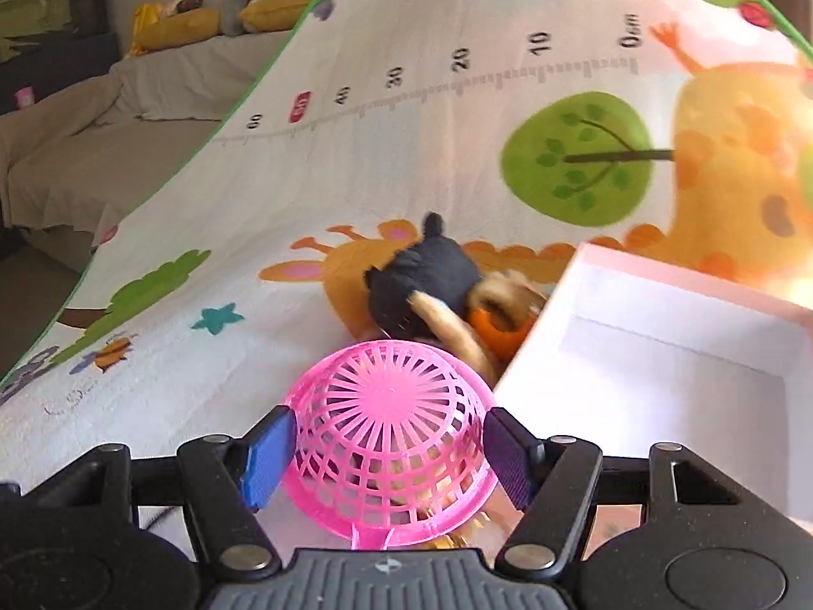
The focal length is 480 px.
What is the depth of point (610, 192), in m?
0.41
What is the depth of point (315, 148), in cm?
64.6
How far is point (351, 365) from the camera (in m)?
0.14
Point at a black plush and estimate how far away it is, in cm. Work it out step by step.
Location: (432, 266)
Opposite edges: (379, 327), (462, 250)
Size in pixels = sqrt((462 - 379)^2 + (327 - 250)^2) = 113 px
Real size ≈ 8.0 cm
Distance from the camera = focal length * real size / size in pixels = 480 * 8.0 / 113 = 34.0 cm
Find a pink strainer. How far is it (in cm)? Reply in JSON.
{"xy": [389, 465], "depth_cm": 12.3}
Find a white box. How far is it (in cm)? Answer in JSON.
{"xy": [637, 354], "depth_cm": 31.7}
